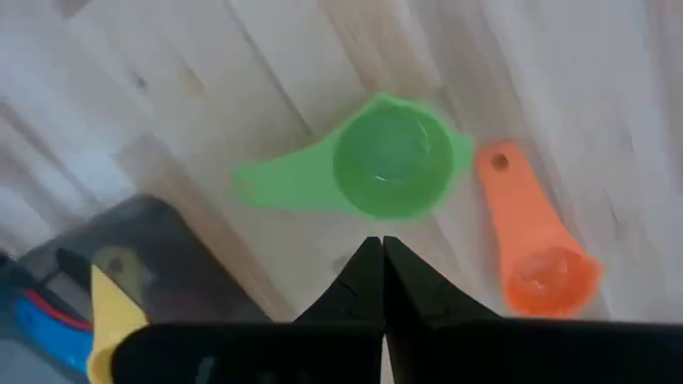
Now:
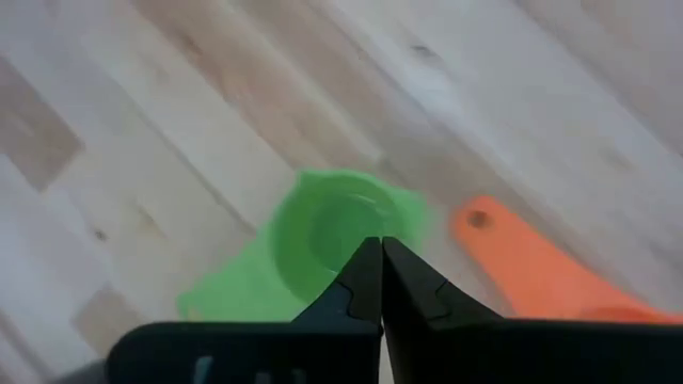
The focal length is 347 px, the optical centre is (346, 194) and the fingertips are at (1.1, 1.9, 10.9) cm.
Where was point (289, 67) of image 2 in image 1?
out of view
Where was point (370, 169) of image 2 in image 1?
[428, 93]
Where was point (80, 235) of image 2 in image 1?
[117, 78]
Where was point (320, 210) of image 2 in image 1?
[379, 129]
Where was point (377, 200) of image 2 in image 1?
[429, 135]
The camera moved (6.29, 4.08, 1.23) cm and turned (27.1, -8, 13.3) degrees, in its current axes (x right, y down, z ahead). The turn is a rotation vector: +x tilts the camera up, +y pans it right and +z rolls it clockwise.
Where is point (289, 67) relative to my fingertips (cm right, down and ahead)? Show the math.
Match in image 1: out of view, so can't triangulate
Estimated depth ≈ 20.9 cm
Right of the camera = (x - centre x) * depth / focal length = (289 - 346) * 20.9 / 347 = -3.4 cm
Down from the camera = (y - centre y) * depth / focal length = (67 - 194) * 20.9 / 347 = -7.6 cm
Offset = (right, down, depth) - fingertips = (-3.4, -7.6, 20.9) - (1.1, 1.9, 10.9) = (-4.5, -9.5, 10.0) cm
Between the fingers? no
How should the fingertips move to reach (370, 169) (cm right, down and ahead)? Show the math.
Match in image 1: (428, 93)
Lens distortion: small
With the camera's turn undone = (428, 93) rotated by (-27.1, 8, -13.3) degrees = (471, 237)
Shift in x = 471 - 370 = 101 px
Pixels from centre = 471 - 346 = 125 px
Depth = (focal length * move right - pixels from centre * move ahead) / shift = (347 * 6.29 - 125 * 1.23) / 101 = (2182.63 - 153.75) / 101 = 2028.88 / 101 = 20.1 cm
Right of the camera = (x - centre x) * depth / focal length = (370 - 346) * 20.1 / 347 = 1.4 cm
Down from the camera = (y - centre y) * depth / focal length = (169 - 194) * 20.1 / 347 = -1.4 cm
Offset = (right, down, depth) - fingertips = (1.4, -1.4, 20.1) - (1.1, 1.9, 10.9) = (0.3, -3.3, 9.2) cm
Between the fingers? no
